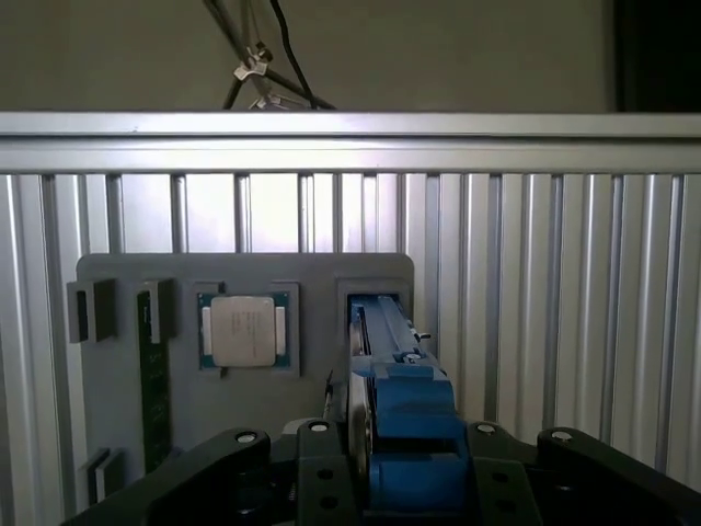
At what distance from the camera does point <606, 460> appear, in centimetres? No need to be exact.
Looks like 10 centimetres.
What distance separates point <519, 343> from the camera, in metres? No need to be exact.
It's about 0.28 metres away.
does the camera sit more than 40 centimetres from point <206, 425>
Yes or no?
no
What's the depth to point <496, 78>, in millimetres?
That's 1093 millimetres.
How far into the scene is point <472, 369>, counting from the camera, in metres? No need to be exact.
That's 0.28 metres.
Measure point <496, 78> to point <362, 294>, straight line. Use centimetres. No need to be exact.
I get 105 centimetres.
